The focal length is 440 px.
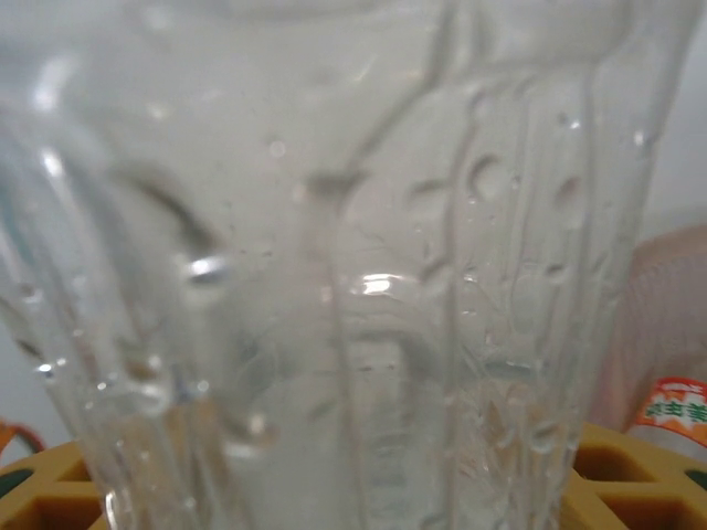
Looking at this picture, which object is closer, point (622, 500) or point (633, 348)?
point (622, 500)

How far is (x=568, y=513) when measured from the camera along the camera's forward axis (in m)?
0.059

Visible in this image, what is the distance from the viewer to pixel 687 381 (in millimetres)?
279

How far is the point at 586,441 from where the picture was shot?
0.071 metres

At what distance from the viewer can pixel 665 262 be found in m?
0.287

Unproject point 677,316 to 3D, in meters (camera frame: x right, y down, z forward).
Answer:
(0.227, 0.037, 0.303)

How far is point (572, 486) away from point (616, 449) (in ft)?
0.043

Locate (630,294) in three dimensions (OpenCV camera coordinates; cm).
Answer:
(18.8, 2.1, 29.4)

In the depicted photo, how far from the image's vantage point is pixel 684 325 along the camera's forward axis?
30.6 centimetres

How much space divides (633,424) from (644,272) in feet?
0.334

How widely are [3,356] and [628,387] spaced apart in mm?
796

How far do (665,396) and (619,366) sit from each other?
31 millimetres

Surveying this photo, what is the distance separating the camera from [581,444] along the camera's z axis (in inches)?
2.77

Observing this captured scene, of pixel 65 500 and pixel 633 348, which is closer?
pixel 65 500

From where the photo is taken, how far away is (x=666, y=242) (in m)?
0.283

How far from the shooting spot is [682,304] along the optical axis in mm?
299
